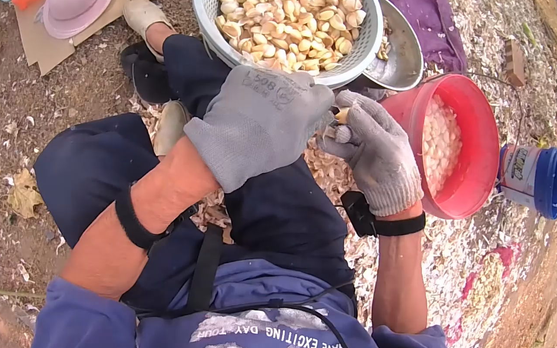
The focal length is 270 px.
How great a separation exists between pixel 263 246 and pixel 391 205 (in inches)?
8.01

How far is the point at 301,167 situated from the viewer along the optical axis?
418 mm

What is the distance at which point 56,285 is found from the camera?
0.191 meters

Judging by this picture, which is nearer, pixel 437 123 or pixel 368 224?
pixel 368 224

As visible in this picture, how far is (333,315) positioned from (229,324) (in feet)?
0.420

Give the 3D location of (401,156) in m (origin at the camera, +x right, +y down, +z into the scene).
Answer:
(0.140, -0.023, 0.281)

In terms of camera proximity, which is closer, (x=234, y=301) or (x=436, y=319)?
(x=234, y=301)

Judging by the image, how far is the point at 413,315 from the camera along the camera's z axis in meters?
0.312

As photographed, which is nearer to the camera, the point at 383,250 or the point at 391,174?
the point at 391,174

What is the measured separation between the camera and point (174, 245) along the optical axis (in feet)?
1.187

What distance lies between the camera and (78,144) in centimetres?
24.3

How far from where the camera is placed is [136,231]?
21.6cm

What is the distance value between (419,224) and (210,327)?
0.901 ft

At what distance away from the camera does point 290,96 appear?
0.676ft

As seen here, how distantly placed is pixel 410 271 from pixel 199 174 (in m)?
0.293

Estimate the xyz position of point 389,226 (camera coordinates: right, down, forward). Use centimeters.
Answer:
(14.2, 6.1, 31.5)

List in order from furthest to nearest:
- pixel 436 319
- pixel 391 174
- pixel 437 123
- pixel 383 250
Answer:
pixel 436 319
pixel 437 123
pixel 383 250
pixel 391 174

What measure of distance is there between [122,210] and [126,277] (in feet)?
0.253

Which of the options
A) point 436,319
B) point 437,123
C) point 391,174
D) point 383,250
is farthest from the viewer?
point 436,319

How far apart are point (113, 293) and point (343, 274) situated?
35.6cm

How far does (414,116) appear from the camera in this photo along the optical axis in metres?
0.466

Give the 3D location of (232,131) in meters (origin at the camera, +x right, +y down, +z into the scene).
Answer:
(-0.036, -0.034, 0.210)

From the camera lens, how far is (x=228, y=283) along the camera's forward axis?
347 millimetres
